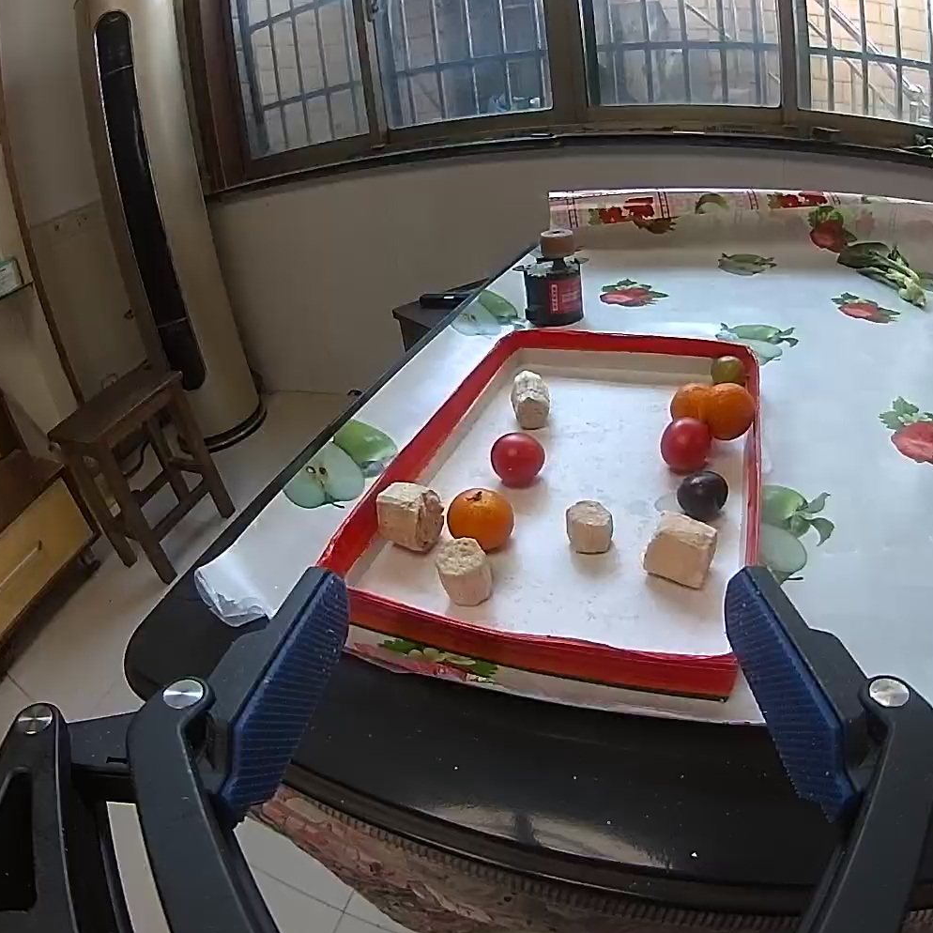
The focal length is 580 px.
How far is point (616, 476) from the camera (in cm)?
35.3
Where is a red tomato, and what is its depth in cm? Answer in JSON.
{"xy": [686, 440], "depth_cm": 33.9}
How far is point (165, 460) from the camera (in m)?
1.533
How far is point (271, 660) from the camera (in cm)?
8.0
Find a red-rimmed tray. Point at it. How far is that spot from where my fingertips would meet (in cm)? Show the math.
Where the fingertips would meet: pixel (533, 569), depth ≈ 13.1 cm
Red-rimmed tray: pixel (561, 614), depth ≈ 26.4 cm
Ahead = object depth − fingertip depth = 26.4 − 13.1 = 13.3 cm
Right of the fingertips ≈ 1.3 cm
Down from the fingertips ≈ 5.8 cm
Straight-line distance = √(ahead² + right² + down²) = √(13.3² + 1.3² + 5.8²) = 14.6 cm
